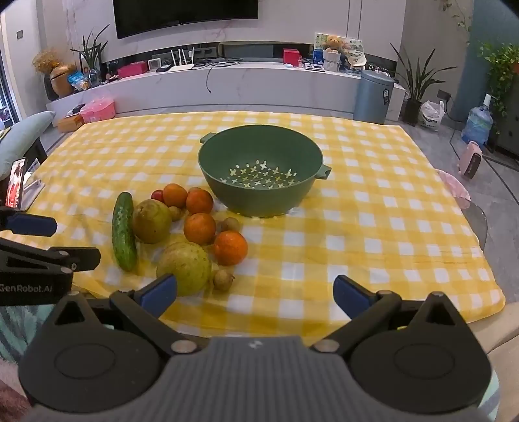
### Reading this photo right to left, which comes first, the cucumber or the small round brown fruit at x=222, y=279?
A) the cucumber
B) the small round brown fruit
B)

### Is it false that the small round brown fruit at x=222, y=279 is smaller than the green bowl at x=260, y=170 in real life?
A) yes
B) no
B)

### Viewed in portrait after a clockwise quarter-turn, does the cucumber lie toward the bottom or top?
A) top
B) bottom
A)

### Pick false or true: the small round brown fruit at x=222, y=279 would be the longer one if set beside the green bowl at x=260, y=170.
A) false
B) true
A)

